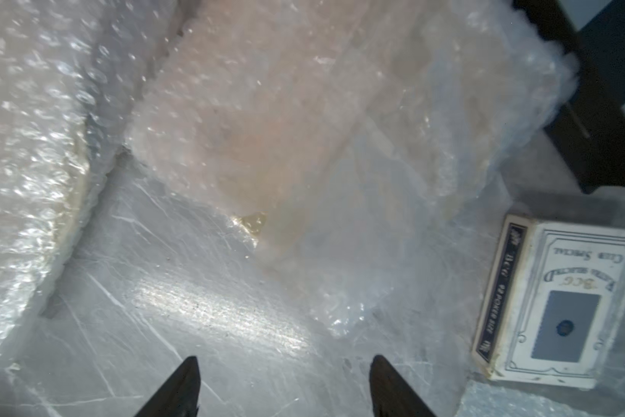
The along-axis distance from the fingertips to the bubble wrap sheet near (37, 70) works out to 2.5 in.
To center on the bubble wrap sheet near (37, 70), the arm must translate left.
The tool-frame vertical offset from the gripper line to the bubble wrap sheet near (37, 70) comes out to 3.7 in up.
